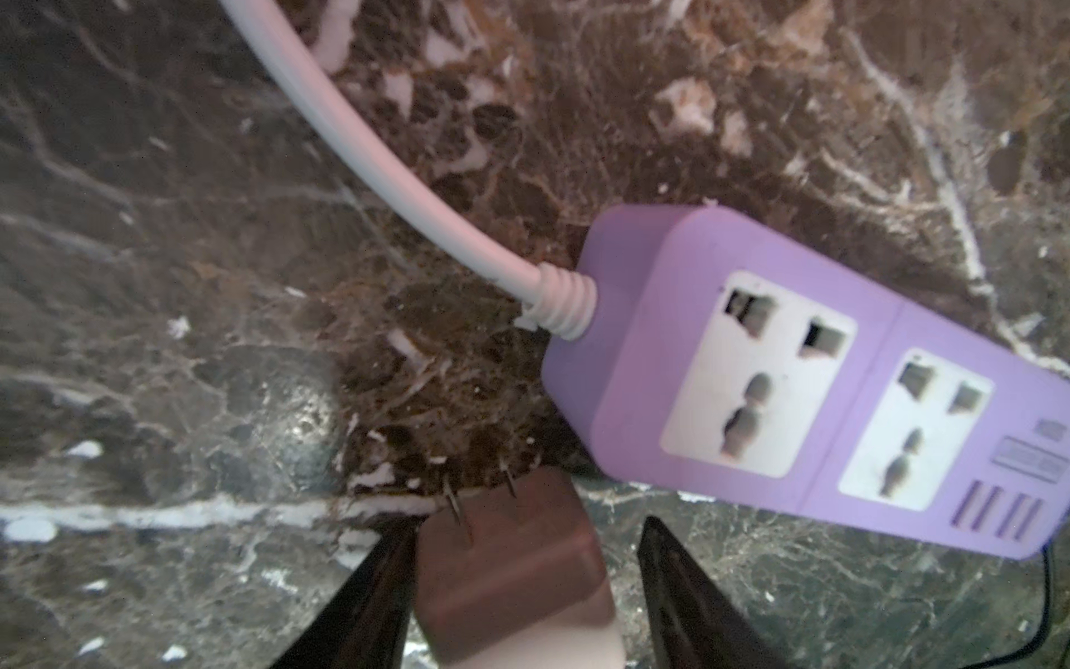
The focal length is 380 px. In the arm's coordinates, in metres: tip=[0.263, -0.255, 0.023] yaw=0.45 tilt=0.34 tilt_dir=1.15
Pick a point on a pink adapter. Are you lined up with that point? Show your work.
Pink adapter: at (510, 580)
Going straight down, the gripper lands at: (525, 536)
Offset right in the picture: about -0.008 m
Offset up in the picture: about 0.007 m (as if seen from straight overhead; perspective puts the point's pixel below the landing spot)
Picture right, in the arm's axes = (cos(yaw), sin(yaw)) = (cos(0.45), sin(0.45)) = (0.900, 0.435)
Picture up, in the arm's axes = (-sin(yaw), cos(yaw)) = (-0.435, 0.900)
Move = offset right * picture right + offset up * picture up = -0.008 * (0.900, 0.435) + 0.007 * (-0.435, 0.900) = (-0.010, 0.003) m
Target = tip + move = (0.263, -0.255) + (-0.010, 0.003) = (0.253, -0.252) m
Length of the move = sqrt((-0.010)^2 + 0.003^2) = 0.010 m
Lined up (within 0.02 m)? 0.010 < 0.02, so yes
